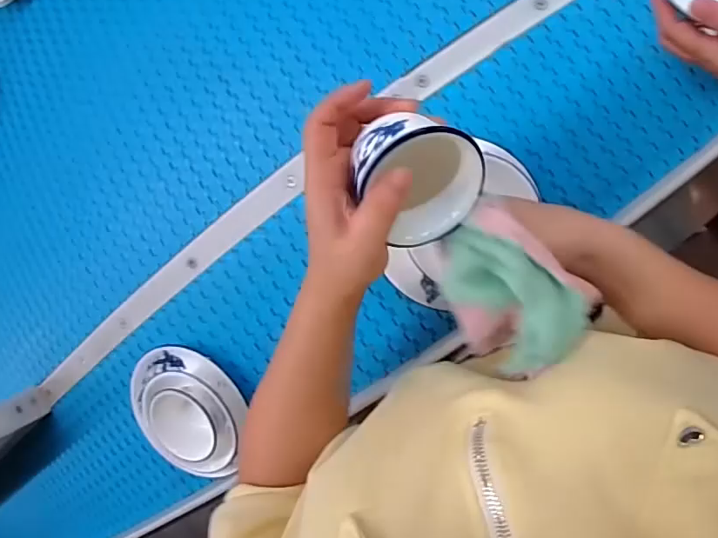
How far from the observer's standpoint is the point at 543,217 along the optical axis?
31.4cm

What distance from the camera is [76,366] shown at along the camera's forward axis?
24.61 inches

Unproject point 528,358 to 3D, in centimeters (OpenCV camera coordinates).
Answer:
(9.9, 5.5, 30.8)

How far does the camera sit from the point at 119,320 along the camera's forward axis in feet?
1.951

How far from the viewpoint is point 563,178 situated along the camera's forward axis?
0.460 m

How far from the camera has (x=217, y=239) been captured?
54.3cm

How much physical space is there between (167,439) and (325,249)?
0.350 meters

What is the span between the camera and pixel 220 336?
0.564 m

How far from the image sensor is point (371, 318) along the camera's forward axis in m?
0.518

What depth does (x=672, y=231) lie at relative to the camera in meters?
0.484

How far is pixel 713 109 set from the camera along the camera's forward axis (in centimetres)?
41.8

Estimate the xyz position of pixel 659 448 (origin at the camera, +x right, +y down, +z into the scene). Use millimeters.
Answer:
(125, 85, 202)

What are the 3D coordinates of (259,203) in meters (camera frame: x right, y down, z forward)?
(-0.100, -0.061, 0.525)
